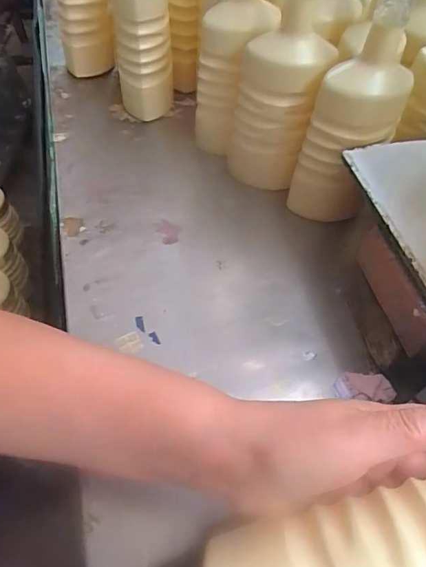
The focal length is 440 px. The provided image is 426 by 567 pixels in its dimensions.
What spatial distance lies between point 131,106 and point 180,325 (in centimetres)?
36.0

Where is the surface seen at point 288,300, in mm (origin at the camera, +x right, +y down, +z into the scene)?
(82, 18, 477)

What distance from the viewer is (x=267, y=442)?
0.222m

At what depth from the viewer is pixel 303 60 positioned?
43.7cm

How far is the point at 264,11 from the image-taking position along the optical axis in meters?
0.472

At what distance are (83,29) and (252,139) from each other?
320mm

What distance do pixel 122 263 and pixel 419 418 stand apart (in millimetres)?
359

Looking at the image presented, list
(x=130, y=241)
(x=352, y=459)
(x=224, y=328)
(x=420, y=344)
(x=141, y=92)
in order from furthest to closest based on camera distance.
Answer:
(x=141, y=92) > (x=130, y=241) > (x=224, y=328) > (x=420, y=344) > (x=352, y=459)

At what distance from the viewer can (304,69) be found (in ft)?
1.462

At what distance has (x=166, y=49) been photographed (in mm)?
597

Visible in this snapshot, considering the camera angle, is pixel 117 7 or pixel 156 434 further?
pixel 117 7

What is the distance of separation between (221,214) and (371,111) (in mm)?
211

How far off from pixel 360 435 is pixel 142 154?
1.638 feet

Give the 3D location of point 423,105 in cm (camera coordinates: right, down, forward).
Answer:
(23.4, -19.8, 47.6)

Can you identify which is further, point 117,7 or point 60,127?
point 60,127

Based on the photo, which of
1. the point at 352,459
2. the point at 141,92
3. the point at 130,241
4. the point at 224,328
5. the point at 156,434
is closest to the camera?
the point at 352,459

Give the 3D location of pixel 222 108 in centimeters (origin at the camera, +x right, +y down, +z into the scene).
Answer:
(1.2, -22.3, 55.0)

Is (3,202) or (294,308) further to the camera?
(3,202)

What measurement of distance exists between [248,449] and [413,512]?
0.317 feet

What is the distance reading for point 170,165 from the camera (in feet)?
1.971

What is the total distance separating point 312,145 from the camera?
0.473 metres

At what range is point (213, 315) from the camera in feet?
1.517

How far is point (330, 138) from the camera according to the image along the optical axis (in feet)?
1.496
